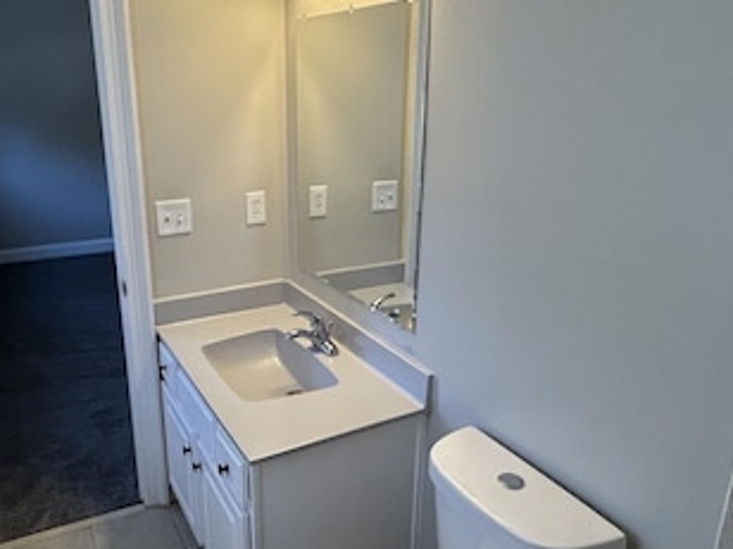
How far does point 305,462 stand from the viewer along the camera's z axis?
1.52 meters

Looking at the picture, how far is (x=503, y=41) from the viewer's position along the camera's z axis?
1.28 m

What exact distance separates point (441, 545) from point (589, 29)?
1.10m

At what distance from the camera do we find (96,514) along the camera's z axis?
2291 millimetres

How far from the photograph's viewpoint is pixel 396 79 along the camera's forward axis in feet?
5.24

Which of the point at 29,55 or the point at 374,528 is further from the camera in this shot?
the point at 29,55

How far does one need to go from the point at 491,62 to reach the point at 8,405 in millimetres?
2878

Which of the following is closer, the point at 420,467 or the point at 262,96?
the point at 420,467

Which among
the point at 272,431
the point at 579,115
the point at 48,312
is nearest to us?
the point at 579,115

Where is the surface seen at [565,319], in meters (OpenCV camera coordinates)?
(0.39, 0.09, 1.26)

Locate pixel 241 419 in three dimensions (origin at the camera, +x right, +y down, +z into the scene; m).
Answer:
(-0.33, 0.38, 1.57)

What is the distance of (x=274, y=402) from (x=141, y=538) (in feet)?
3.30

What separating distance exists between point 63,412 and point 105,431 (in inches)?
12.4

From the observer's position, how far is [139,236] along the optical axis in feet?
6.58

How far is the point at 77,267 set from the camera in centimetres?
522

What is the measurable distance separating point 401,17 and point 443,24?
162mm

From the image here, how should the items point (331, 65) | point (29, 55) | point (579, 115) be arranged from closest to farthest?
point (579, 115) → point (331, 65) → point (29, 55)

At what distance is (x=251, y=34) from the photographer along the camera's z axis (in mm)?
2018

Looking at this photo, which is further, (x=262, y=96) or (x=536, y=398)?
(x=262, y=96)

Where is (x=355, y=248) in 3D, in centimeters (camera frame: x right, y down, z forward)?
(-4, -8, 190)

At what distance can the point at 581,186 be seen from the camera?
118 centimetres

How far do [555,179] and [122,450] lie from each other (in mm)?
2273

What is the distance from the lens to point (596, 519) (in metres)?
1.22
